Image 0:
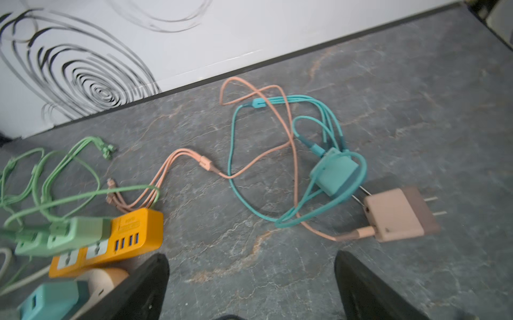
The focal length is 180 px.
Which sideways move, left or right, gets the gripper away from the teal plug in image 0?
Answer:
left
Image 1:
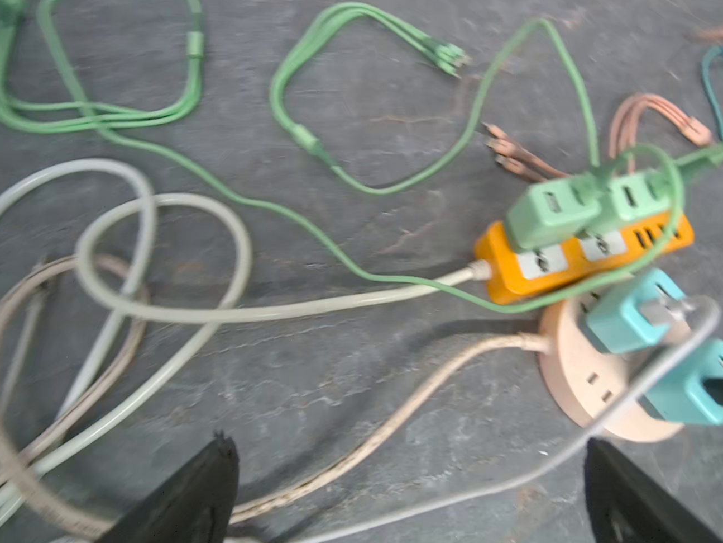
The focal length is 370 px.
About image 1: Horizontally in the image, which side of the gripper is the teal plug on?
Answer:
right
